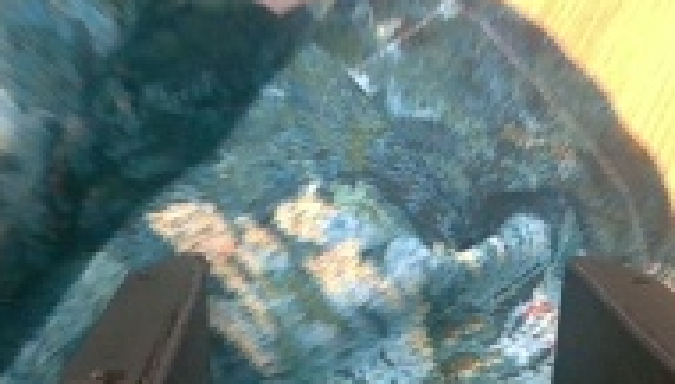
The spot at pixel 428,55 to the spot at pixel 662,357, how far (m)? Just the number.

0.093

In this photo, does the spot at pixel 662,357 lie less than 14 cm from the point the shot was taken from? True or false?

true

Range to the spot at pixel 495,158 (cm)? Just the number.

14.5

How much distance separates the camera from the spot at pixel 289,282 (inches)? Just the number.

4.9

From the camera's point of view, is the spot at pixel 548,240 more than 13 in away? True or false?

false

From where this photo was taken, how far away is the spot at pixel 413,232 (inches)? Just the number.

5.2

